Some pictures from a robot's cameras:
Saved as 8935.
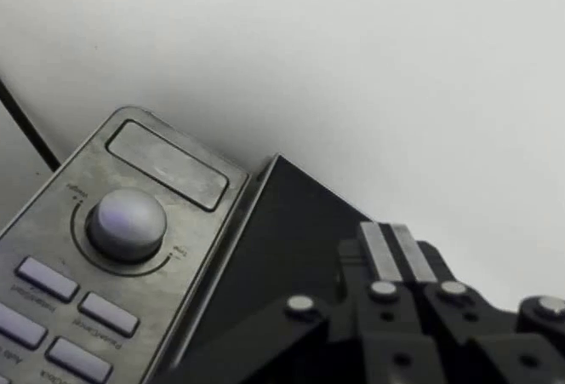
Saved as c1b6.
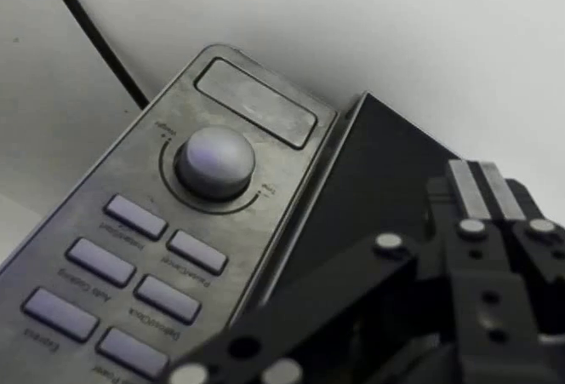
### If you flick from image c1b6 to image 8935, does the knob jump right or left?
left

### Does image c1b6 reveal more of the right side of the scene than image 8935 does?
no

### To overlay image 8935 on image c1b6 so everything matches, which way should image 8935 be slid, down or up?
up

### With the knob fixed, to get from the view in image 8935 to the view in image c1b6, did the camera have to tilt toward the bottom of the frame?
yes

